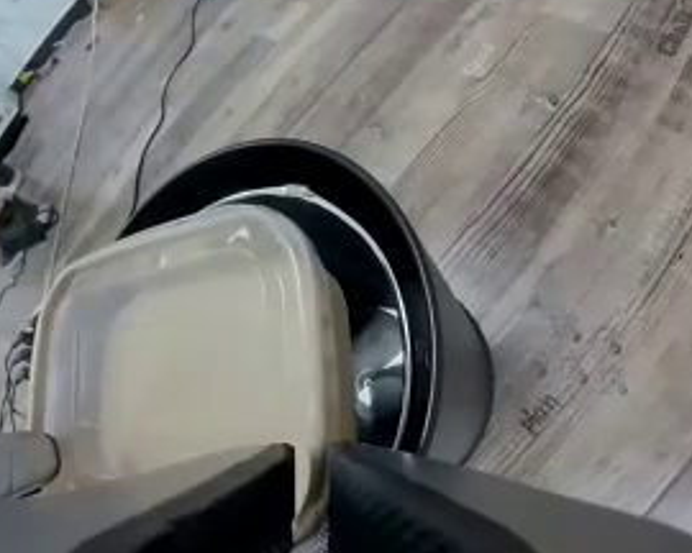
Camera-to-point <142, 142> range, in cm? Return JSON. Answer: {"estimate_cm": 76.7}
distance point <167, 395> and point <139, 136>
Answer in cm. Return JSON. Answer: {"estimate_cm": 83.3}
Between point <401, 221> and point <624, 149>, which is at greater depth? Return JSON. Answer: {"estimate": "point <624, 149>"}
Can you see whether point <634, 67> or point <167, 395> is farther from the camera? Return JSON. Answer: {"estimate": "point <634, 67>"}
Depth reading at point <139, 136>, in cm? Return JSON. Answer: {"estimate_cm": 78.2}
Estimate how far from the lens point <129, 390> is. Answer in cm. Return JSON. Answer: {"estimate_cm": 15.1}
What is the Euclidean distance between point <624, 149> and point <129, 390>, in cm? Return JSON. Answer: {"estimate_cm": 48.5}
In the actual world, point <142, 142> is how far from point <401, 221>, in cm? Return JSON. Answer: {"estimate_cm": 82.1}
